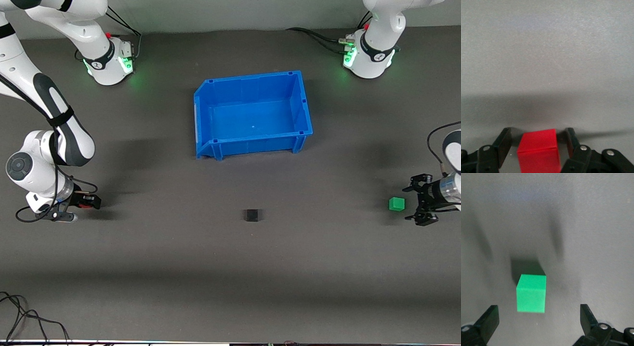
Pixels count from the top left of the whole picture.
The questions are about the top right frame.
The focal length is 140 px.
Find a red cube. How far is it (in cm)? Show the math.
Pixel: (537, 149)
Endpoints: (517, 156), (558, 150)
Size in pixels = √((558 - 517)² + (156 - 150)²) = 41 px
Physical size ≈ 3.4 cm
Depth = focal length · physical size / size in pixels = 140 · 3.4 / 41 = 11.6 cm
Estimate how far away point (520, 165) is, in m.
0.116
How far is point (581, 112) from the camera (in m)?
0.145
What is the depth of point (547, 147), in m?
0.115
